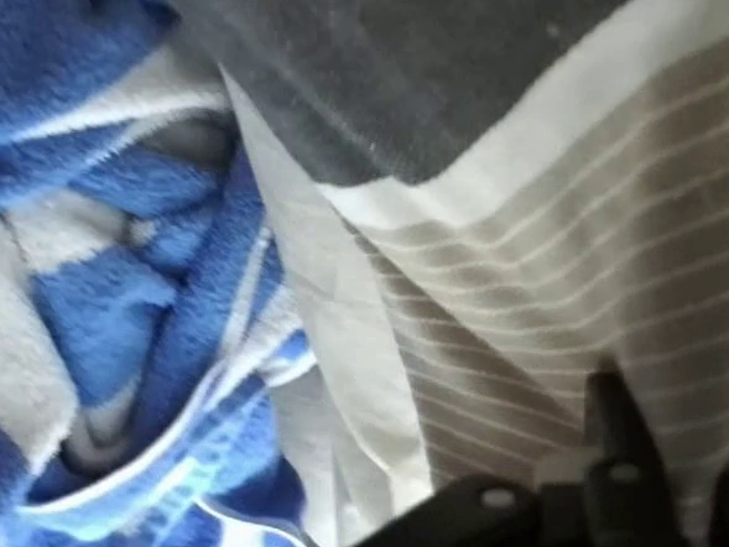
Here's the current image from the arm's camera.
> Find out if the spot at column 130, row 113 is farther than 90 cm from the camera
Write 1 for yes and 0 for no.
0
> Quick one: depth of the spot at column 224, row 239? (in cm) Answer in a sentence.
It's about 41.0 cm away.
> How far from the camera would you say the spot at column 26, row 71 is? (in cm) Tell me briefly.
Maybe 34.2 cm.
